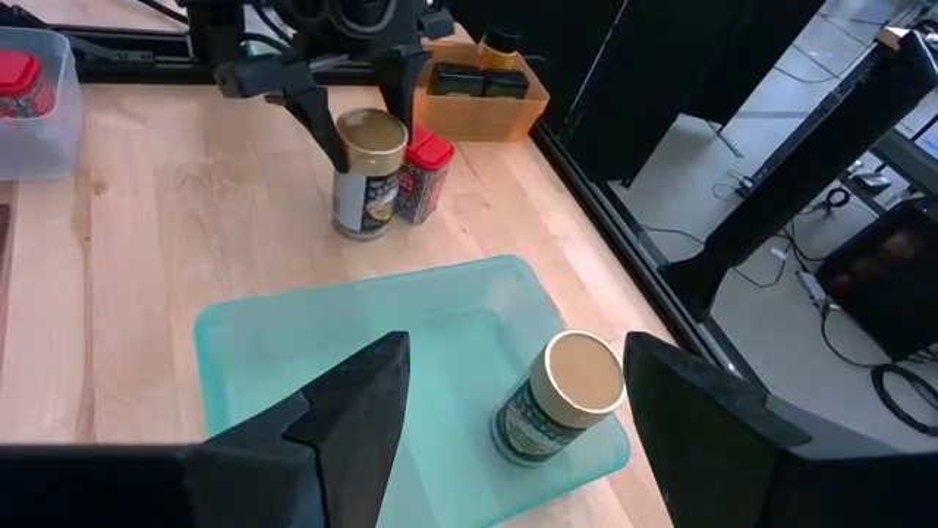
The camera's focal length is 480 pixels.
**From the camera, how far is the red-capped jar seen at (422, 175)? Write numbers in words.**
forty-four centimetres

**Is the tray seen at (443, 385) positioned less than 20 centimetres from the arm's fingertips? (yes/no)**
no

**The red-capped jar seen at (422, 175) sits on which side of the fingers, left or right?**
left

